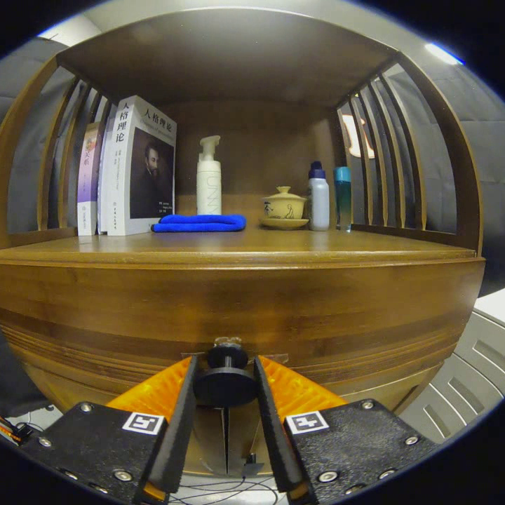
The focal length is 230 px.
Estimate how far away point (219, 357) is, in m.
0.130
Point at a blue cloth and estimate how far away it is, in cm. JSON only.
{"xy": [177, 223], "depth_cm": 33.4}
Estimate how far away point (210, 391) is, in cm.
10.5
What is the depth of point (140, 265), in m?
0.140
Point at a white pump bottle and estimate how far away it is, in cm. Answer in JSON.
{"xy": [207, 165], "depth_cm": 35.9}
